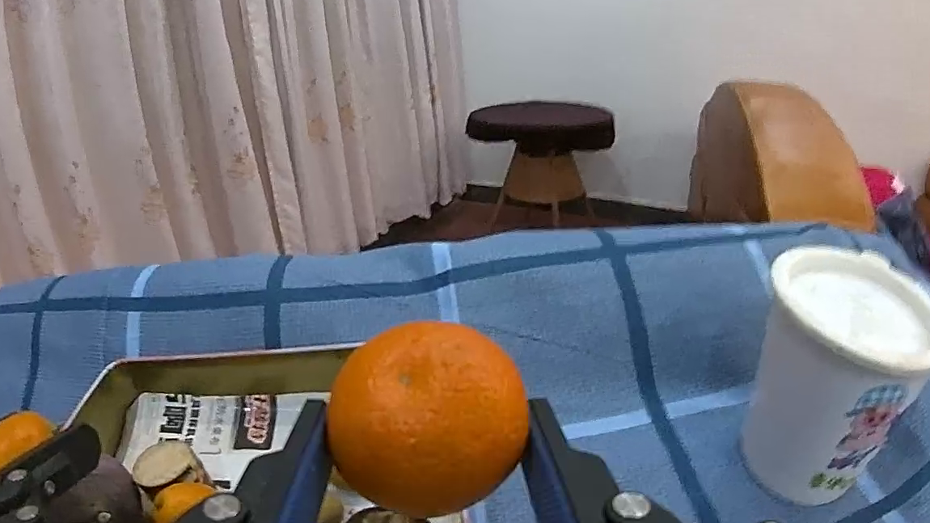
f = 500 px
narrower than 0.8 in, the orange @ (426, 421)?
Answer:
No.
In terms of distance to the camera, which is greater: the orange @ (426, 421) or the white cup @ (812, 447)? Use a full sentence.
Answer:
Of the orange @ (426, 421) and the white cup @ (812, 447), the one sitting further away is the white cup.
